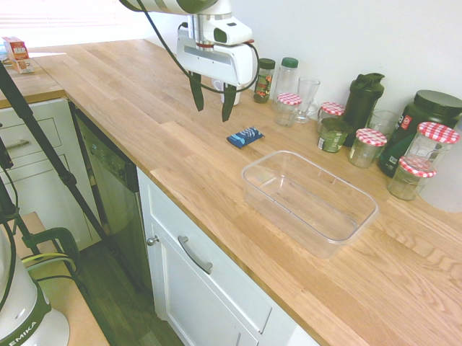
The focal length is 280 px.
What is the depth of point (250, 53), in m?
0.54
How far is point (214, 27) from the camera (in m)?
0.52
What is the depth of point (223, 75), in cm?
57.6
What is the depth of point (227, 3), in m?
0.52
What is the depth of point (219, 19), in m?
0.52
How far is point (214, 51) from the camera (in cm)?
56.7
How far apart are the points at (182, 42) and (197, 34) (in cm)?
8.5
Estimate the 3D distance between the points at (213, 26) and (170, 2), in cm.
9.7
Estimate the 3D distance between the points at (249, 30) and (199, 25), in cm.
9.4
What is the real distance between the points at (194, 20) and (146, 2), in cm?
9.5
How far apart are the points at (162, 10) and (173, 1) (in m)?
0.05
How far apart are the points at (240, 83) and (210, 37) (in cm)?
10.1
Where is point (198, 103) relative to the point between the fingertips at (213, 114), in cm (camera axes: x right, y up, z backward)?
-3.7, 2.7, -0.3
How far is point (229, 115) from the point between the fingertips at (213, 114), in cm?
5.1
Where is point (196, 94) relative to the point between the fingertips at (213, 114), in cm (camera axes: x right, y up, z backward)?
-3.9, 4.6, 0.9
